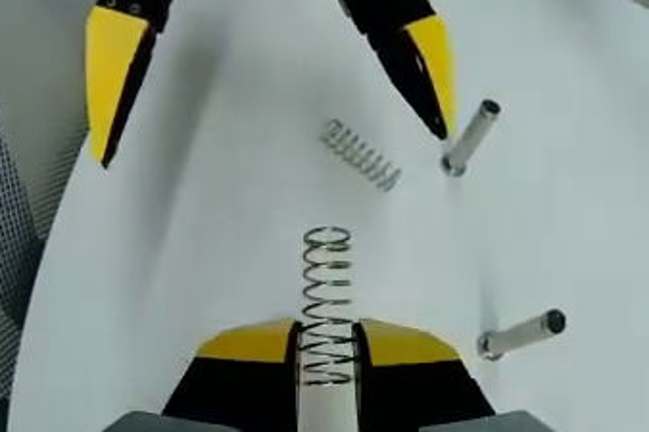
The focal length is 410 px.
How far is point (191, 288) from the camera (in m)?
0.19
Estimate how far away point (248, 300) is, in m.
0.19
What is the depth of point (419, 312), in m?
0.20
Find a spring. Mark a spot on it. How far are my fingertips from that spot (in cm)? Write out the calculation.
Where the fingertips would meet: at (325, 344), depth ≈ 12.5 cm
Spring: at (340, 139), depth ≈ 25.6 cm
Ahead = object depth − fingertip depth = 25.6 − 12.5 = 13.1 cm
Right of the fingertips ≈ 1.3 cm
Down from the fingertips ≈ -7.4 cm
Straight-line distance = √(ahead² + right² + down²) = √(13.1² + 1.3² + (-7.4)²) = 15.1 cm
